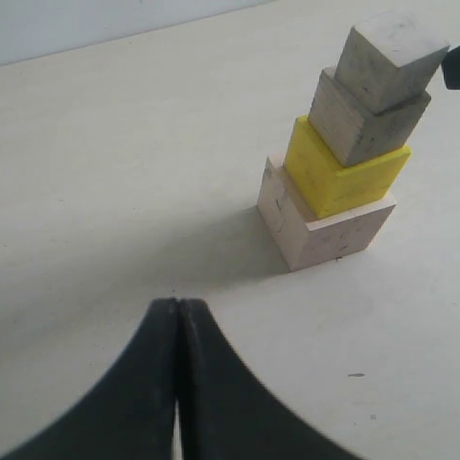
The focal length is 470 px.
**Question:** Which border of the frame, right or left, lies nearest the large cube at (308, 240)?
A: left B: right
**Answer:** B

**Question:** If this photo were printed on thin paper, held up to a light and viewed from the back, on which side would the yellow cube at (333, 189) be: left or right?
A: left B: right
**Answer:** A

**Question:** Would the small cube at (391, 57) lead if the small cube at (391, 57) and the large cube at (308, 240) got reeled in toward the camera together?
A: no B: yes
**Answer:** B

**Question:** A puck slides from the small cube at (391, 57) horizontally toward the left border of the image. Will it go over the image's central vertical line?
A: yes B: no
**Answer:** A

**Question:** Dragging both straight at the camera, does the small cube at (391, 57) reach it before the large cube at (308, 240)?
A: no B: yes
**Answer:** B

